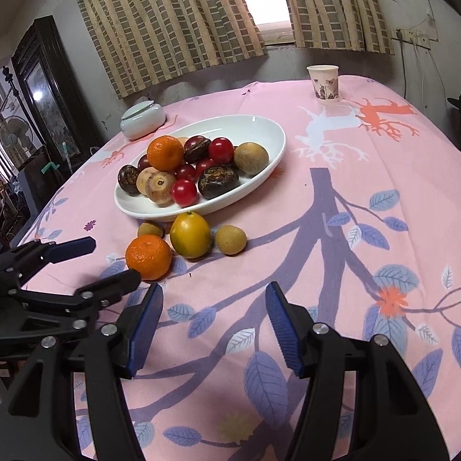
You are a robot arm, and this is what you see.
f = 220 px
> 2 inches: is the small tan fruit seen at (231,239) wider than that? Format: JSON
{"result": false}
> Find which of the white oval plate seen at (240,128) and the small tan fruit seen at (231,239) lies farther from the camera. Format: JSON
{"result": "white oval plate"}
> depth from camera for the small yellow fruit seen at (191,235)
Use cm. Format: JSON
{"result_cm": 18.6}
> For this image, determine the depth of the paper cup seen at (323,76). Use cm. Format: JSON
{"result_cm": 32.3}
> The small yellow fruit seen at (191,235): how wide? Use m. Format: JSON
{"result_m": 0.037}
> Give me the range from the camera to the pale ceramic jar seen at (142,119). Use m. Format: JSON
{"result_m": 0.522}
